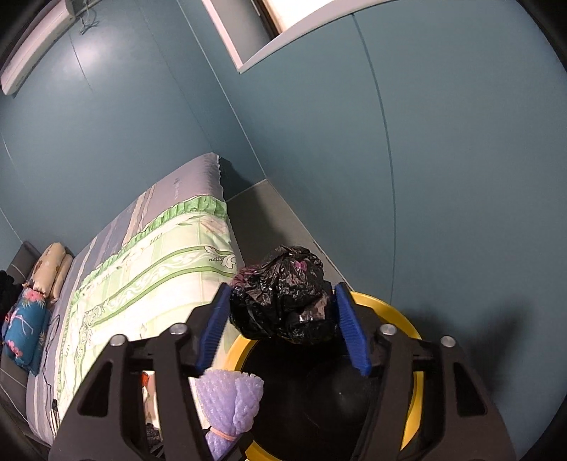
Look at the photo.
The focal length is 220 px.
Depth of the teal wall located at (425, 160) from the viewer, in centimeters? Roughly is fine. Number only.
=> 18
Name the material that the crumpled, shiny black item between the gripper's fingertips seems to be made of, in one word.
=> Plastic
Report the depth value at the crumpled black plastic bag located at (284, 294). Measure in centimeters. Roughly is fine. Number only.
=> 11
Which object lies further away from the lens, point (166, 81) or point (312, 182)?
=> point (166, 81)
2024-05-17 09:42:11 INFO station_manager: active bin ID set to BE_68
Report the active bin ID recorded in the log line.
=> BE_68
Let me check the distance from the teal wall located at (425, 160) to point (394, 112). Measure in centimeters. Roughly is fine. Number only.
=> 6
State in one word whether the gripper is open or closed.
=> Open
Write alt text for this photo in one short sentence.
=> A robot gripper holds a crumpled black bag above a yellow-rimmed bin beside a bed.
